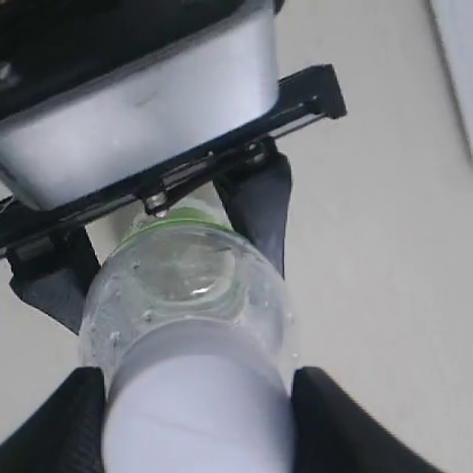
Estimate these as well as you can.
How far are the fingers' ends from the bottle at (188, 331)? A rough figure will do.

about 2 centimeters

